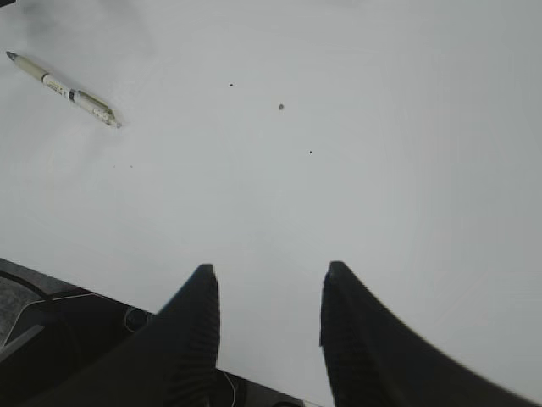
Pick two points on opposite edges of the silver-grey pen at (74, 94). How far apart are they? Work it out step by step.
True size ≈ 14.1 cm
Edges: (8, 51), (118, 122)
Size in the image = √((118 - 8)² + (122 - 51)²) = 131 px
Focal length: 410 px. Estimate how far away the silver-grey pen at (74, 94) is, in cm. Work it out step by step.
Distance from the camera = focal length · true size / size in the image = 410 · 14.1 / 131 = 44.1 cm
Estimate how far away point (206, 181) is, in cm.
41.6
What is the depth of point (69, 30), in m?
0.456
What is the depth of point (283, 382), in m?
0.371
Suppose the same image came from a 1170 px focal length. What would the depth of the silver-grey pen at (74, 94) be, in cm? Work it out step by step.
Distance from the camera = focal length · true size / size in the image = 1170 · 14.1 / 131 = 125.9 cm
